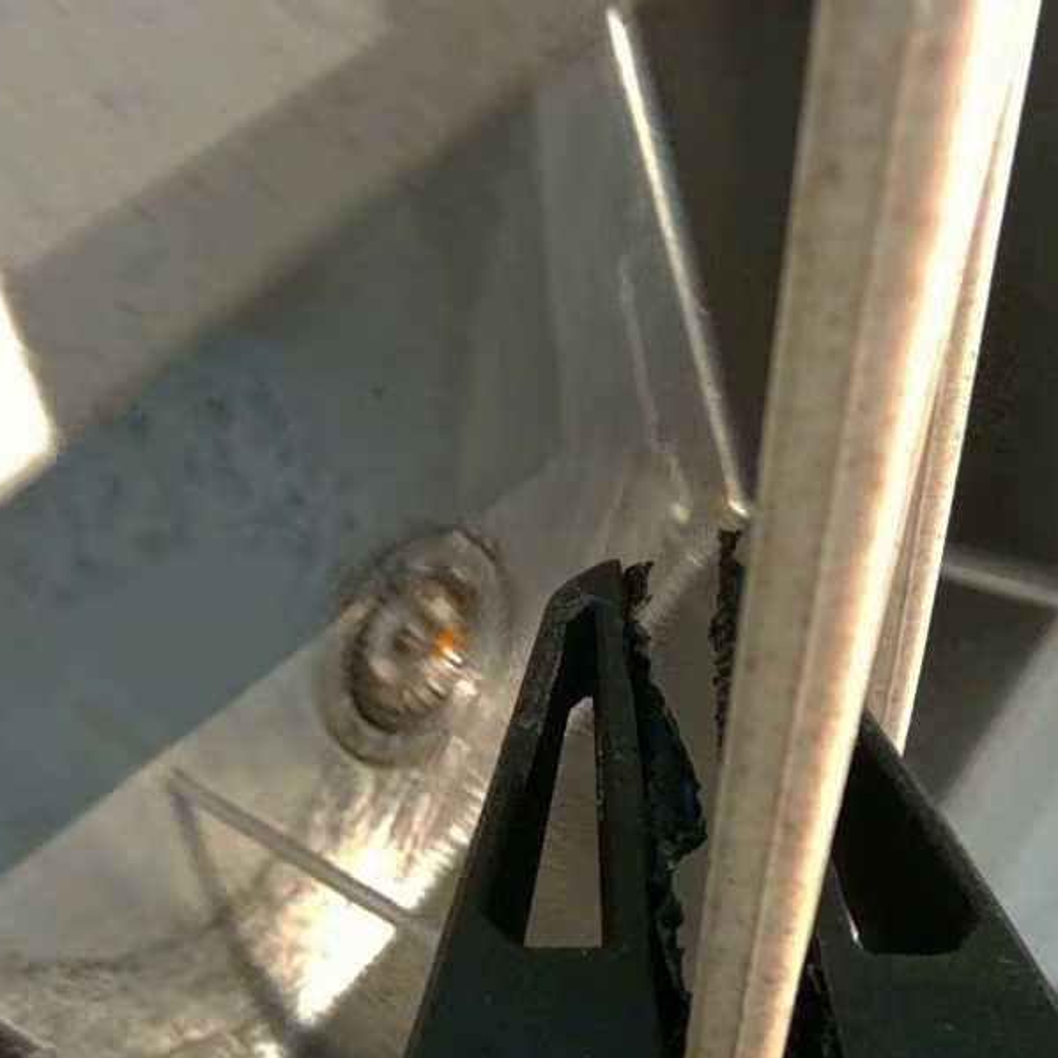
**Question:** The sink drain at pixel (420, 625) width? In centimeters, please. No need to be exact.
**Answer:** 11 centimeters

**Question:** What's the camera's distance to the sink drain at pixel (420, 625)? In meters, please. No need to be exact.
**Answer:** 0.53 meters

